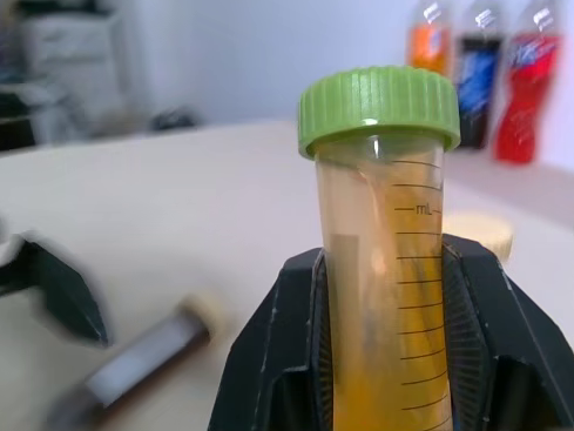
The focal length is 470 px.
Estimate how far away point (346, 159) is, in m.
0.09
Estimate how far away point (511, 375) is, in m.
0.07
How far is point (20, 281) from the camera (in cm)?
20.3
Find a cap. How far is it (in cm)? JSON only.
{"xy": [372, 99], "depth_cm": 8.3}
